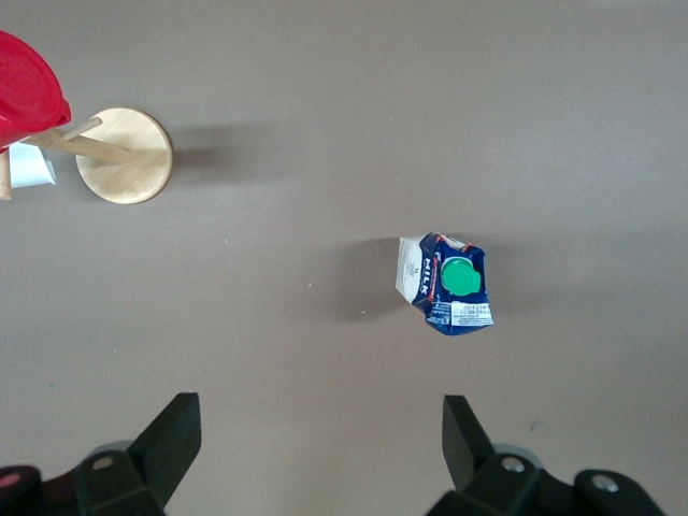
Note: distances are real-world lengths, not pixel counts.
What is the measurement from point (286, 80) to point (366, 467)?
55.9cm

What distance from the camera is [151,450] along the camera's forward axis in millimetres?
115

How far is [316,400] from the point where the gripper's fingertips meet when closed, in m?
0.46

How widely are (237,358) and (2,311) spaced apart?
338mm

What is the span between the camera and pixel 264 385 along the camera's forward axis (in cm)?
60.0

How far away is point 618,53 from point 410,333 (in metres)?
0.46

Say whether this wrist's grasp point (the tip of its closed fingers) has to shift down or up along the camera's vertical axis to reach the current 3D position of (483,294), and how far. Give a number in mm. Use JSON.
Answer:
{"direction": "up", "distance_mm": 33}

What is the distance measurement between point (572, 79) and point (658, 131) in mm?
137

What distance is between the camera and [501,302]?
58.4 centimetres

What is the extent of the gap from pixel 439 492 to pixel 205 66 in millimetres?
690

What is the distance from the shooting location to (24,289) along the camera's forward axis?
0.58 meters

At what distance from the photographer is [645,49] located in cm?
53.9

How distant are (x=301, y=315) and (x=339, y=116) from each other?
27.5cm

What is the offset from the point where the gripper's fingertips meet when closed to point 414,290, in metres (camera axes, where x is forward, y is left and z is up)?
(0.296, -0.084, 0.031)

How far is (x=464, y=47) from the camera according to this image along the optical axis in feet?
1.77

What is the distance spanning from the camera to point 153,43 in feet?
1.77

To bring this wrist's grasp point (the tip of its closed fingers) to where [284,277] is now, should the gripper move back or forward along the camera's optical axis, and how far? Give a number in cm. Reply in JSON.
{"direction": "forward", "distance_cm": 41.5}

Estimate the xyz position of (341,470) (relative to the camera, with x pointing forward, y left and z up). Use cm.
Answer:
(61.8, 0.9, -31.0)

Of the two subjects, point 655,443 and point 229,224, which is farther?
point 655,443

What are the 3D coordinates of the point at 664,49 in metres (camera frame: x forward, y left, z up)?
(0.539, -0.413, 0.277)

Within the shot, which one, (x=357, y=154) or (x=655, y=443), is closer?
(x=357, y=154)

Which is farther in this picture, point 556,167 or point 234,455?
point 234,455

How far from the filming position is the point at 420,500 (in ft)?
2.05

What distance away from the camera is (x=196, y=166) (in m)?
0.56

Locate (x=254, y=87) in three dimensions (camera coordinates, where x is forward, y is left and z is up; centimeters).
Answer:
(54.6, 12.3, 23.0)
